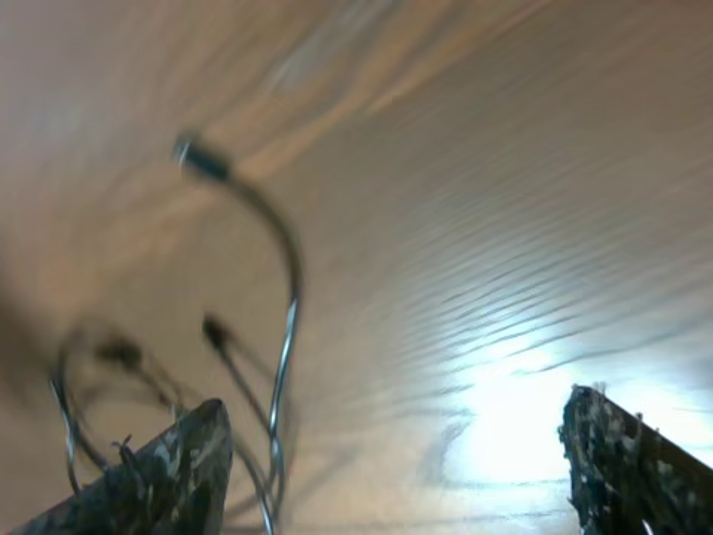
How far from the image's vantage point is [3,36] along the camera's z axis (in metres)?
0.341

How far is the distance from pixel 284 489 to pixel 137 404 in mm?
142

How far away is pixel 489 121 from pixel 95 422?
415mm

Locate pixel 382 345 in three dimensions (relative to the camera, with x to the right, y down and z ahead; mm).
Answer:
(16, 47, 291)

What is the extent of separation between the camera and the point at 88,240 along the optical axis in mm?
369

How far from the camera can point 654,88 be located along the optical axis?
196 mm

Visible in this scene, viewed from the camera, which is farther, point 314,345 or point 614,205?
point 314,345

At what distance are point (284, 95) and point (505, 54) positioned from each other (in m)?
0.120

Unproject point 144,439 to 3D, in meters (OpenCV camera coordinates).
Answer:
(-0.177, 0.144, 0.415)

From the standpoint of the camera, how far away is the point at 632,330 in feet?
0.747

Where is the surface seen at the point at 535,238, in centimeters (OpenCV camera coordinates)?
(8.9, -1.4, 23.5)

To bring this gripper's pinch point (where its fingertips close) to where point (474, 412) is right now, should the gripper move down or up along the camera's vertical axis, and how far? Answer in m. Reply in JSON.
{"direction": "down", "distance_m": 0.050}

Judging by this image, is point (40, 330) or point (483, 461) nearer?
point (483, 461)

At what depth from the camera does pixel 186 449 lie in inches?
3.29

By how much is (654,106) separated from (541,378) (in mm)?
144

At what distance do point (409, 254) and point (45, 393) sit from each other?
0.385 metres

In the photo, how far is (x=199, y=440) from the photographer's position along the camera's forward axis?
0.292 feet

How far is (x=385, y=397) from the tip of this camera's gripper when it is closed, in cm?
21.2

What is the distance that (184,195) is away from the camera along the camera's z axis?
12.53 inches

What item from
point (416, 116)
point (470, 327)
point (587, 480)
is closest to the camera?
point (587, 480)

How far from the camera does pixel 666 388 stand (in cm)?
22.9

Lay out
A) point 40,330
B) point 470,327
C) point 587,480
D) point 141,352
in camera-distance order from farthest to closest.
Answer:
1. point 40,330
2. point 141,352
3. point 470,327
4. point 587,480

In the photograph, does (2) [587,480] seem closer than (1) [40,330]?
Yes

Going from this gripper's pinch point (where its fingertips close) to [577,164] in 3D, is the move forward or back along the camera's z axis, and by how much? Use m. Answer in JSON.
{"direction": "forward", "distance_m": 0.123}

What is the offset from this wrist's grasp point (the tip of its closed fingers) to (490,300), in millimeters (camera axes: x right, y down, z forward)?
(66, -17, 159)

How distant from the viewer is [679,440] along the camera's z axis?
233 millimetres

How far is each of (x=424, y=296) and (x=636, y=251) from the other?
0.109m
